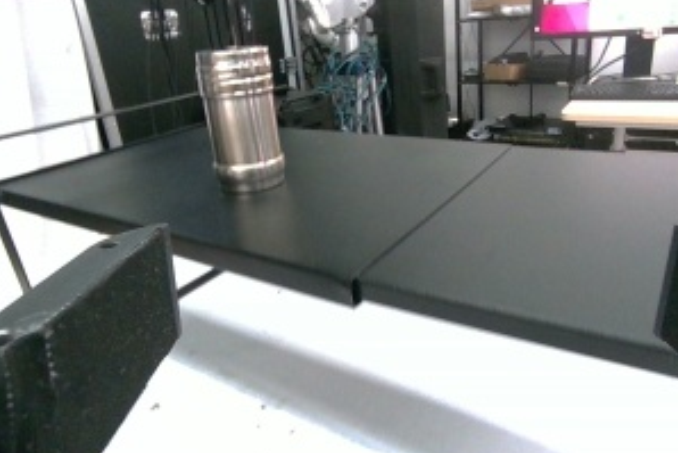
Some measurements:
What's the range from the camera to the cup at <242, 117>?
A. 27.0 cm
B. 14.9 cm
A
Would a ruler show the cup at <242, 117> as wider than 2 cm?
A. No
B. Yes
B
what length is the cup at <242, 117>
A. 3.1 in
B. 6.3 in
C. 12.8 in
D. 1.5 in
A
